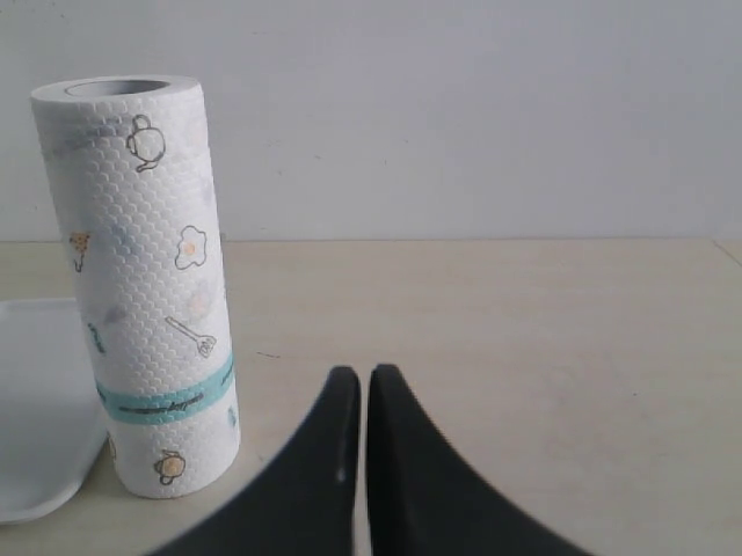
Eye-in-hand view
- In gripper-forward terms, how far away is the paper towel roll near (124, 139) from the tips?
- approx. 17.4 cm
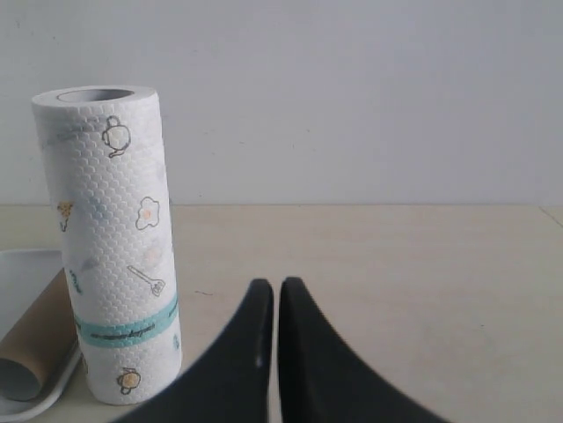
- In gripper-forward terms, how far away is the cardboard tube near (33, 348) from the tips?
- approx. 20.1 cm
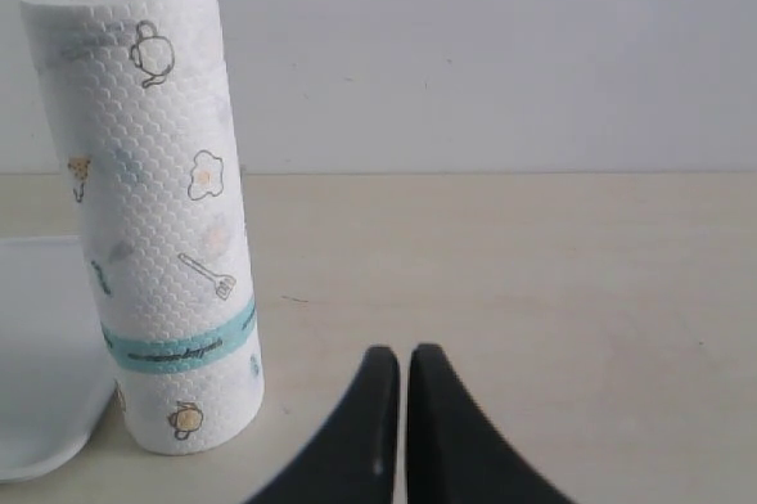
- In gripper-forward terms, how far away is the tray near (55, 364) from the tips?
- approx. 27.3 cm
